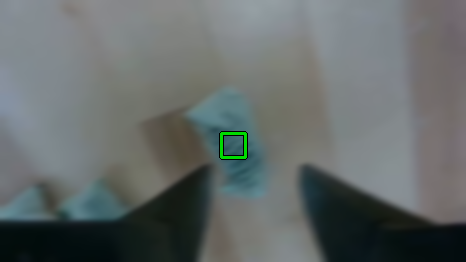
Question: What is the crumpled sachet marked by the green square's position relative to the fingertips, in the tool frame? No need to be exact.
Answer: Left by 11 mm, up by 12 mm, forward by 2 mm.

